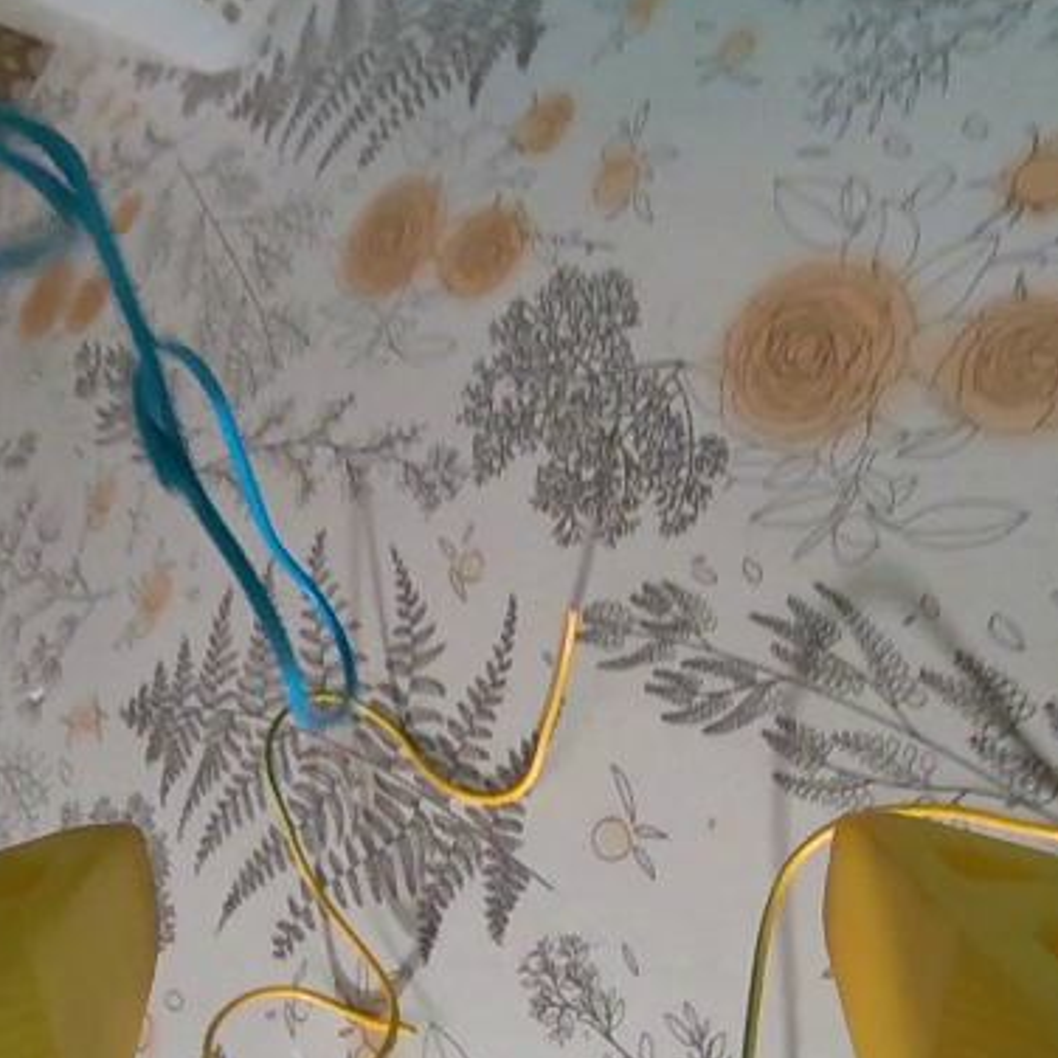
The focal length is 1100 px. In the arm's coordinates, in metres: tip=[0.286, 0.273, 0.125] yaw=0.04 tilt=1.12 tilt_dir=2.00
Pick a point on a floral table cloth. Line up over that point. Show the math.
Floral table cloth: pixel (811, 246)
Spot straight below the gripper: (938, 973)
Error right in the image ≈ 0.008 m (measured parallel to the ground, though from here the point appears left of the landing spot)
Error up in the image ≈ 0.139 m
Image right, in the arm's axes = (cos(yaw), sin(yaw)) = (cos(0.04), sin(0.04)) = (0.999, 0.040)
Image up, in the arm's axes = (-sin(yaw), cos(yaw)) = (-0.040, 0.999)
Move = error right * image right + error up * image up = 0.008 * (0.999, 0.040) + 0.139 * (-0.040, 0.999) = (0.002, 0.139) m
Target = tip + move = (0.286, 0.273) + (0.002, 0.139) = (0.288, 0.412) m
Length of the move = sqrt(0.002^2 + 0.139^2) = 0.139 m
Lined up before moving (within 0.02 m)? 0.139 >= 0.02, so no
